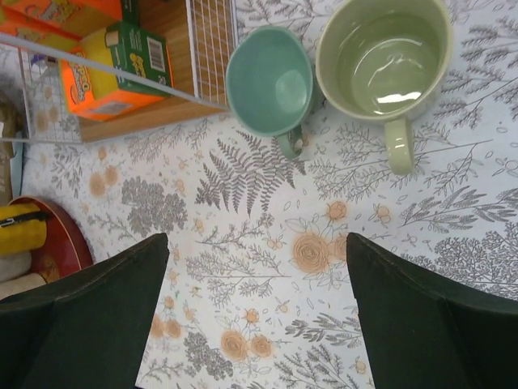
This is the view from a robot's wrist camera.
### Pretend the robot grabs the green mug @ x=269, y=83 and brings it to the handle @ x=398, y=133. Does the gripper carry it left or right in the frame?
right

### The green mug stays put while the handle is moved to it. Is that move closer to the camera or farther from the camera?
farther

